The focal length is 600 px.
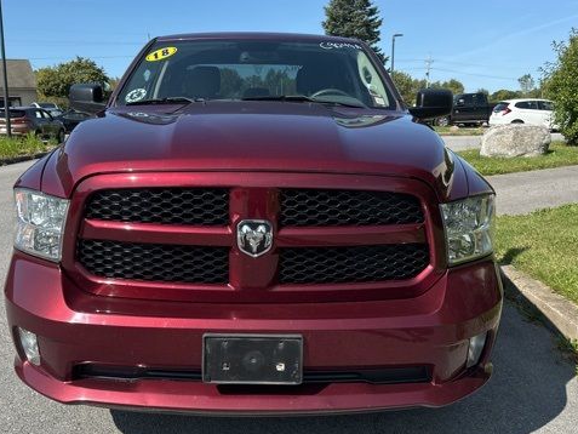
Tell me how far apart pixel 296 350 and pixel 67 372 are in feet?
2.81

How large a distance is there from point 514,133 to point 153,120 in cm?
1178

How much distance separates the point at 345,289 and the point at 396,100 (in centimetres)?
182

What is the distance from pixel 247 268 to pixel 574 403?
6.44ft

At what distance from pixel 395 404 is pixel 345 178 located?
2.74 feet

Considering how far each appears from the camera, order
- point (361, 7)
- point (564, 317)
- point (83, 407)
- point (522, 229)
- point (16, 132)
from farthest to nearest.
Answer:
1. point (361, 7)
2. point (16, 132)
3. point (522, 229)
4. point (564, 317)
5. point (83, 407)

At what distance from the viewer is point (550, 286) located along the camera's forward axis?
435 centimetres

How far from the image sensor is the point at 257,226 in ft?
7.06

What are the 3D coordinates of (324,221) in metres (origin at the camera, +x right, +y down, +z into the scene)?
(0.13, 0.01, 2.22)

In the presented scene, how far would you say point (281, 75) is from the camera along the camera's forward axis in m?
3.85

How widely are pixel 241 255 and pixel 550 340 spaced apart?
2.56 meters

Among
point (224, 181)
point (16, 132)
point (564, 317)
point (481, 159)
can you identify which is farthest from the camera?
point (16, 132)

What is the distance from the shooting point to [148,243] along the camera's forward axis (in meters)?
2.18

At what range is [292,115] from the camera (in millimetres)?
2821

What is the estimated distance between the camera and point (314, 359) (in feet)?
7.10

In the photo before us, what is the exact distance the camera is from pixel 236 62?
12.8 feet

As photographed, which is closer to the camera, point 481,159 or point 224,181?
point 224,181

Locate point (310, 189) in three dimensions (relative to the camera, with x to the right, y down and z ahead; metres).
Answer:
(0.08, -0.10, 2.18)

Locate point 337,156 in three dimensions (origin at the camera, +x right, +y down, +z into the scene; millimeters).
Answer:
(180, -224, 2248)

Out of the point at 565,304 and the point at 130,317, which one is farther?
the point at 565,304

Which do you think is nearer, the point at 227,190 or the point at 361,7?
the point at 227,190

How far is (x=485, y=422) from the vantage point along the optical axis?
9.52ft

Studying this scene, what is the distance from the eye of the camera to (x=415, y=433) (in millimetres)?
2774
